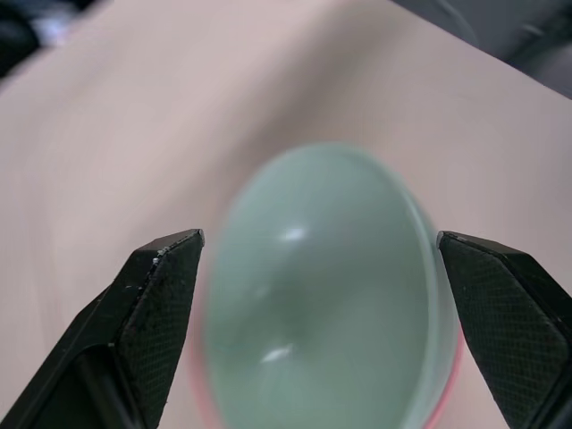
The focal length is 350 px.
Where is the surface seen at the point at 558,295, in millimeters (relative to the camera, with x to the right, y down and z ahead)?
(48, 14, 62)

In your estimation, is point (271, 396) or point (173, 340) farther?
point (271, 396)

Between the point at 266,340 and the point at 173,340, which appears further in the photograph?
the point at 266,340

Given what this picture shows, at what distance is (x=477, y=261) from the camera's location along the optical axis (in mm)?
80

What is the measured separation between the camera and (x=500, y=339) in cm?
7.3

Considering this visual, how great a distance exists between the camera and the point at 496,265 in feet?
0.238

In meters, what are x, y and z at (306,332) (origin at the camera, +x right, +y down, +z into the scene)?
(0.009, 0.049, 0.149)

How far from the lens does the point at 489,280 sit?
0.247ft

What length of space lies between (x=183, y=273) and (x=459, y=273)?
0.069m

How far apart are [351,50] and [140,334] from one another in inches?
11.01

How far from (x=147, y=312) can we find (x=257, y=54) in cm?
30.7

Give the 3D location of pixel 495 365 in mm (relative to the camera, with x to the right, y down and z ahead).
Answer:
(45, 32, 75)

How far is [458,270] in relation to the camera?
8.9cm

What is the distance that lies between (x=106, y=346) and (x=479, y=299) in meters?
0.077

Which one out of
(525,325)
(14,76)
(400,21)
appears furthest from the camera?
(14,76)

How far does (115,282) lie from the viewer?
0.217ft

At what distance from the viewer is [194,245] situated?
0.094 m

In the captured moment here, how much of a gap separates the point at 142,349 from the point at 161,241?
0.100 feet

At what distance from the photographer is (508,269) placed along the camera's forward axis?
6.9cm

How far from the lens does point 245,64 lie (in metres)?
0.322

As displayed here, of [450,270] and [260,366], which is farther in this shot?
[260,366]

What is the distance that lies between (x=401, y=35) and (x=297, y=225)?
0.653 ft

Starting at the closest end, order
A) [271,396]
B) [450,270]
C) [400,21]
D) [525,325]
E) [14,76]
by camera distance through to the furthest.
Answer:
[525,325]
[450,270]
[271,396]
[400,21]
[14,76]
